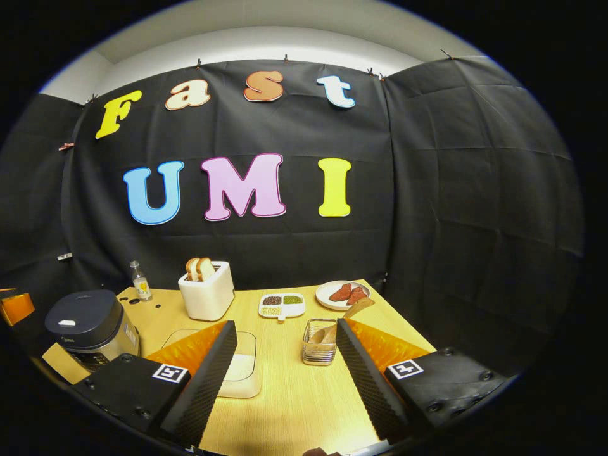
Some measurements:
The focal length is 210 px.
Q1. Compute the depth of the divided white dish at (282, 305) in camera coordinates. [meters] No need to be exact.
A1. Depth: 0.65 m.

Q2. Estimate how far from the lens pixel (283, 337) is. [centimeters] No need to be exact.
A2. Around 49 cm.

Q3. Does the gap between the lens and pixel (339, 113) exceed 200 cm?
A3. Nope

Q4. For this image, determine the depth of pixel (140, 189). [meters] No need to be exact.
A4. Its depth is about 0.68 m.

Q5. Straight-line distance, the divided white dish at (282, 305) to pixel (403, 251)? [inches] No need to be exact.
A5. roughly 29 in

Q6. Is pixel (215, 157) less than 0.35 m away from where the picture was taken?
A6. Nope

